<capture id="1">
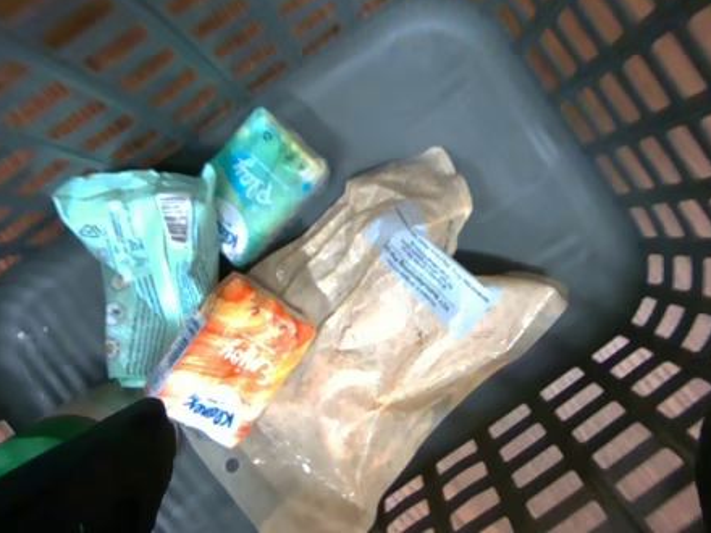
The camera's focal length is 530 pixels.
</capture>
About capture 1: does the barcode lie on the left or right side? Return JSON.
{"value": "left"}
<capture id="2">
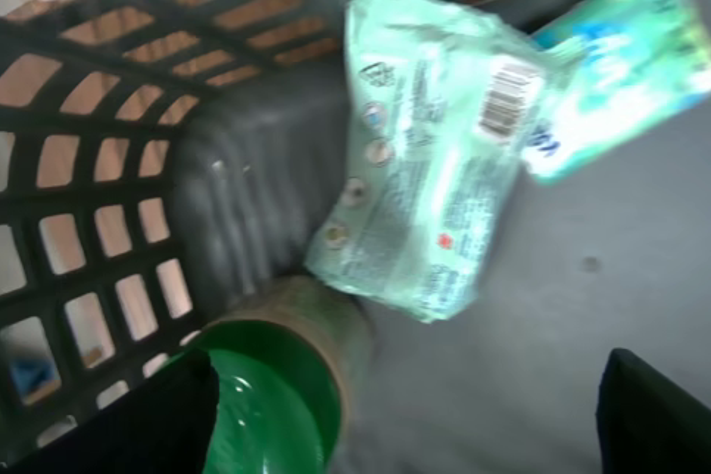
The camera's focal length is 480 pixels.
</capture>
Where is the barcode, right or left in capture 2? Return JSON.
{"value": "right"}
